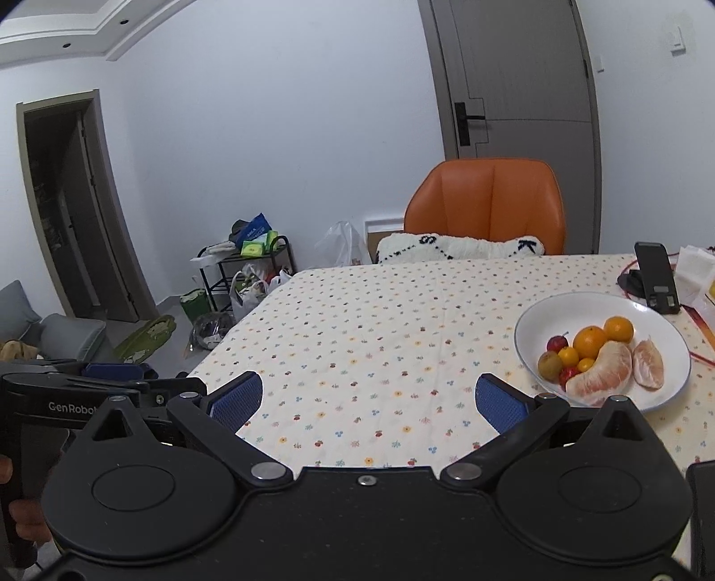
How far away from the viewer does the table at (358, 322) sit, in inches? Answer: The depth is 18.8 inches.
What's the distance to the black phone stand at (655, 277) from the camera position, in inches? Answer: Close to 14.0 inches.
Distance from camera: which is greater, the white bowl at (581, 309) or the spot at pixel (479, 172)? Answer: I'd go with the spot at pixel (479, 172).
